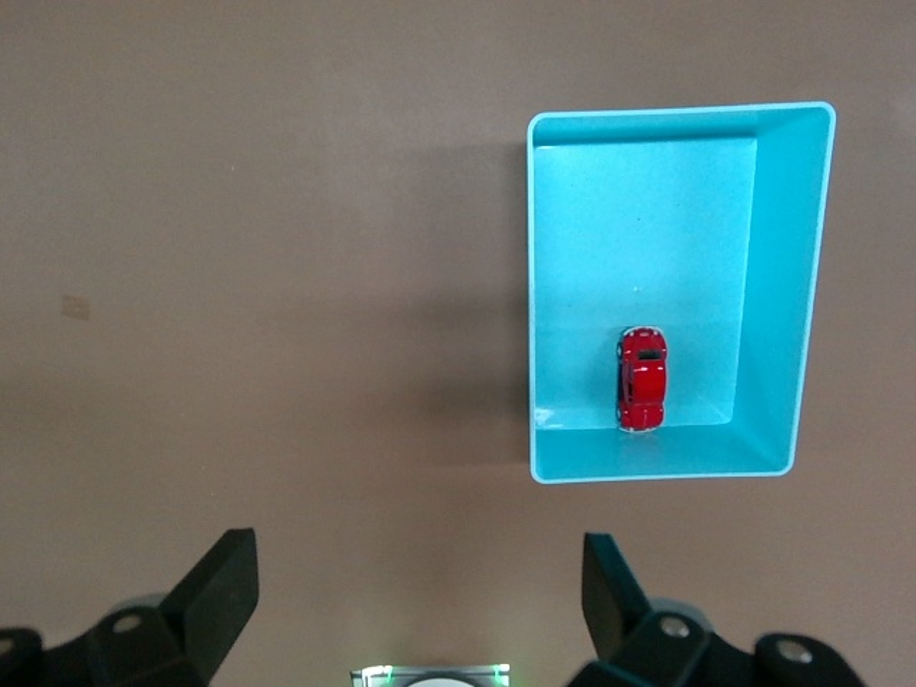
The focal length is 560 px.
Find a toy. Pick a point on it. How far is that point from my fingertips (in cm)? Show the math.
Where the fingertips would meet: at (425, 547), depth ≈ 16.4 cm
Toy: at (640, 349), depth ≈ 55.1 cm
Ahead = object depth − fingertip depth = 55.1 − 16.4 = 38.7 cm
Right of the fingertips ≈ 18.9 cm
Down from the fingertips ≈ -5.6 cm
Distance = √(ahead² + right² + down²) = √(38.7² + 18.9² + (-5.6)²) = 43.4 cm
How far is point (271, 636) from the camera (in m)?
0.677
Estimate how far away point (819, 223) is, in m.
0.450
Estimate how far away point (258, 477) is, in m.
0.623
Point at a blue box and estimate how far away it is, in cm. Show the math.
Pixel: (676, 221)
Edges: (530, 294), (813, 292)
Apparent size = √((813 − 530)² + (294 − 292)²) = 283 px
True size ≈ 25.0 cm
Depth = focal length × true size / apparent size = 560 × 25.0 / 283 = 49.5 cm
